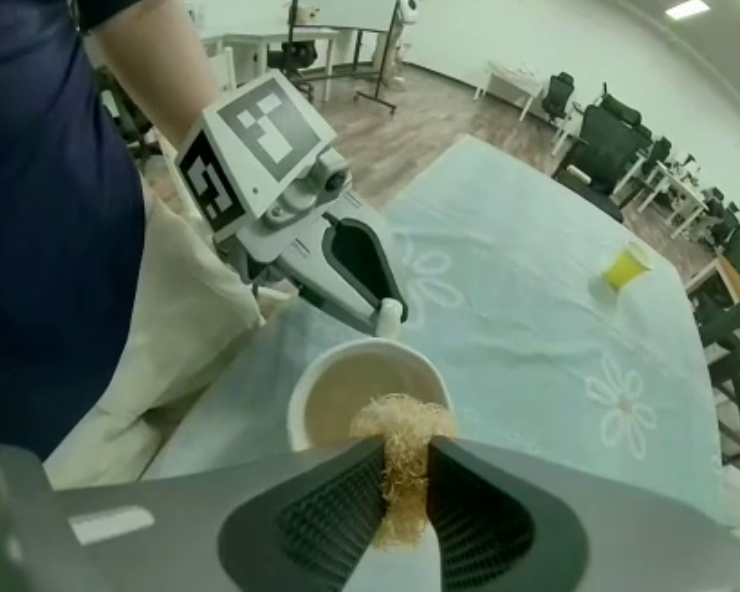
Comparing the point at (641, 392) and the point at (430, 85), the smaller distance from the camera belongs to the point at (641, 392).
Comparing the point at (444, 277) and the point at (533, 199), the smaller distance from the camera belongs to the point at (444, 277).
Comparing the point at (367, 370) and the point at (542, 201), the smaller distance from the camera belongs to the point at (367, 370).
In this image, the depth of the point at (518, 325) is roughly 32.6cm.
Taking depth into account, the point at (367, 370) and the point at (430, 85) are 561.1cm apart.
